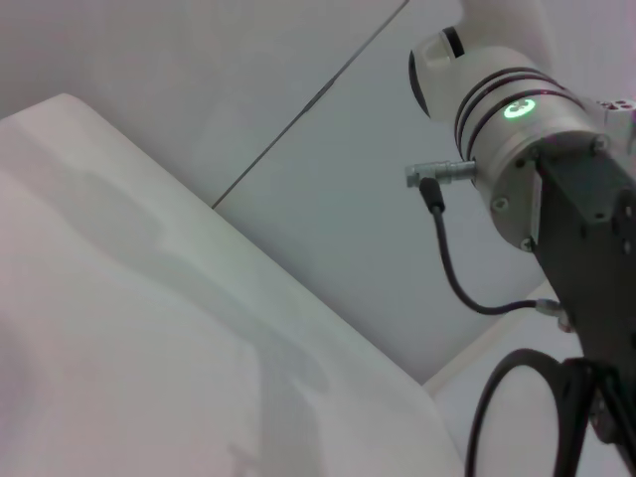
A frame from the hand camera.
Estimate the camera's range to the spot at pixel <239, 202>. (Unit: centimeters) Roughly 68.4 centimeters from the viewpoint.
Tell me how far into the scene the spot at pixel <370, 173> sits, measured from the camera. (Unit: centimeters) Looks like 68.2 centimeters.
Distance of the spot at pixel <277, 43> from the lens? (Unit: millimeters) That's 618 millimeters.
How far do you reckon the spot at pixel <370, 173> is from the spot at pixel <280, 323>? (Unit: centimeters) Approximately 20.3 centimeters.
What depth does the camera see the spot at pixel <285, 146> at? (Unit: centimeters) About 66.2 centimeters from the camera.
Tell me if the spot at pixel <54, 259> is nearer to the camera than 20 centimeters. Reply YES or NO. NO
